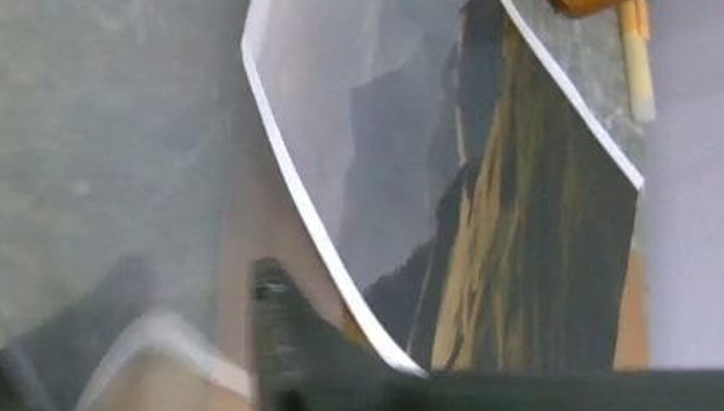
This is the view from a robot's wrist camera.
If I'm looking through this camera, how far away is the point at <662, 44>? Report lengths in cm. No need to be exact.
It's 80 cm away.
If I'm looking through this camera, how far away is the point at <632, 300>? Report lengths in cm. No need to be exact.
It's 61 cm away.
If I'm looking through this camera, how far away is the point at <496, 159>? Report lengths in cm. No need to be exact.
It's 51 cm away.
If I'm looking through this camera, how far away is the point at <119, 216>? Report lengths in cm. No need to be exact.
It's 29 cm away.
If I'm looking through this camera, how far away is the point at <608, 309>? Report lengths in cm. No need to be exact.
It's 58 cm away.
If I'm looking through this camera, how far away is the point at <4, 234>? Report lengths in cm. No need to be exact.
It's 25 cm away.
